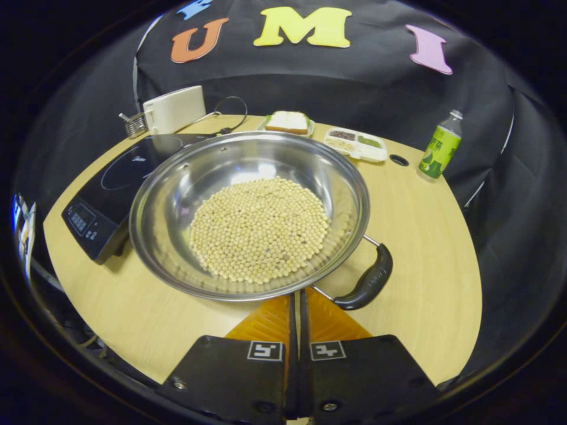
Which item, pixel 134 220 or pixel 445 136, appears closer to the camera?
pixel 134 220

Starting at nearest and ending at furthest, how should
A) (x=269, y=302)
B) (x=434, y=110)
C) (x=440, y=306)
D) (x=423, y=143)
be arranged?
(x=269, y=302) → (x=440, y=306) → (x=434, y=110) → (x=423, y=143)

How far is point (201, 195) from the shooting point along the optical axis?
26.0 centimetres

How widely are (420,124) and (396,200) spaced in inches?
20.55

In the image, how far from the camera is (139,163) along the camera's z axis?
0.284 metres

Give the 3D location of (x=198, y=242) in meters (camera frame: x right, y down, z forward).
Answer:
(-0.104, 0.041, 0.212)

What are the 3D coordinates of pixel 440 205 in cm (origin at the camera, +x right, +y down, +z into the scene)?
(32.2, -2.0, 29.1)

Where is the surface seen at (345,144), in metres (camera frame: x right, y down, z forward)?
(0.149, -0.190, 0.423)

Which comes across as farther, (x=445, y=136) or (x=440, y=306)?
(x=445, y=136)

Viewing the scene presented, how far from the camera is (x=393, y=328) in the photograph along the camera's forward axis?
0.482 feet

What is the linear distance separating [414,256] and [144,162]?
1.636ft

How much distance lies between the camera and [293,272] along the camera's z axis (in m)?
0.190

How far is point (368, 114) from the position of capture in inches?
22.46

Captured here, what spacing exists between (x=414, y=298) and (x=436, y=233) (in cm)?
14.5

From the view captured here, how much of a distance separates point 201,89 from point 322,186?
653mm

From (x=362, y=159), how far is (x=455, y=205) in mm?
251

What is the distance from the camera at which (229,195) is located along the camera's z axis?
26.3 cm

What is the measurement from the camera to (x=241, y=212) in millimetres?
244

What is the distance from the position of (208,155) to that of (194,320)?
256 millimetres

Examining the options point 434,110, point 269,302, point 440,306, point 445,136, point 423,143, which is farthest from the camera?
point 423,143

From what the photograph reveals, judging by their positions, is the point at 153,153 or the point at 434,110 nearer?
the point at 153,153

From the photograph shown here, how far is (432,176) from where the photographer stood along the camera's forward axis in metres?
0.334

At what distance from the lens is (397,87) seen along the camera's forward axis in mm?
438
